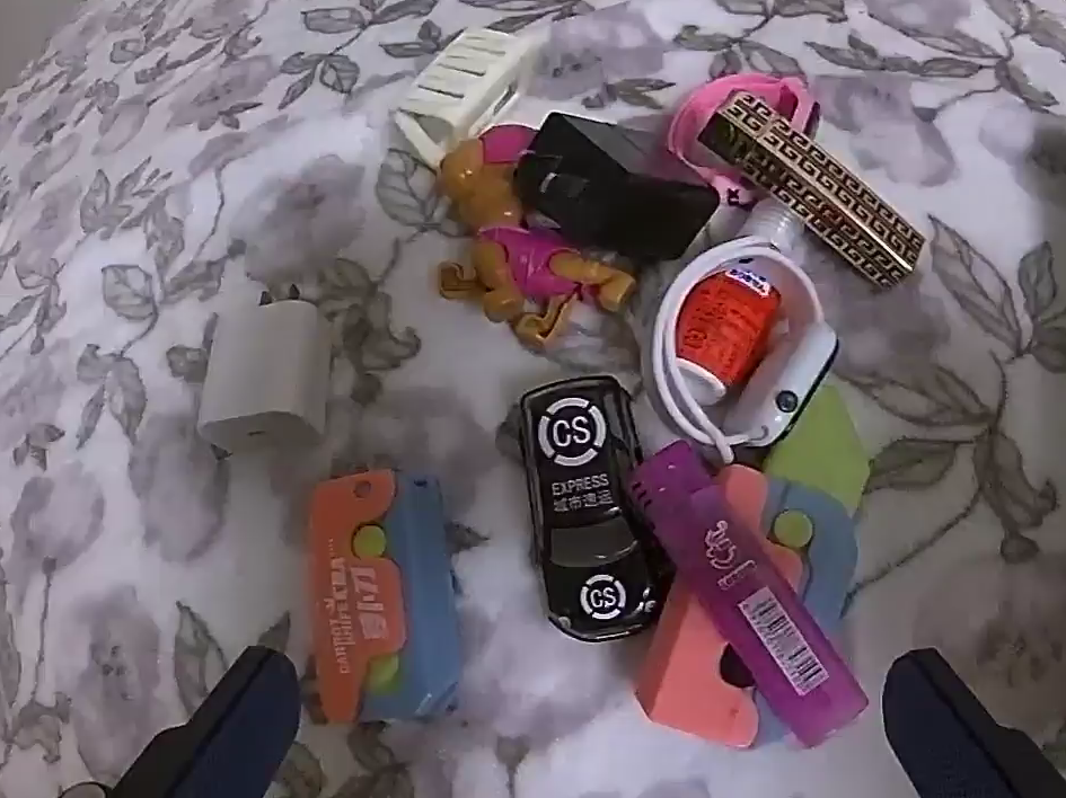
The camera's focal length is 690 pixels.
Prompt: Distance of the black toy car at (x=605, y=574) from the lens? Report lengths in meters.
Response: The depth is 0.175 m.

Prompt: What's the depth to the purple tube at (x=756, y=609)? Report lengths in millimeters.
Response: About 153 mm from the camera.

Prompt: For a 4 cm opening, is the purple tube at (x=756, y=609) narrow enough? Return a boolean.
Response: True

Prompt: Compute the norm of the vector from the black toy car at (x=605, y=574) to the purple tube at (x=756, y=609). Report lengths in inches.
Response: Roughly 1.6 in in a straight line.

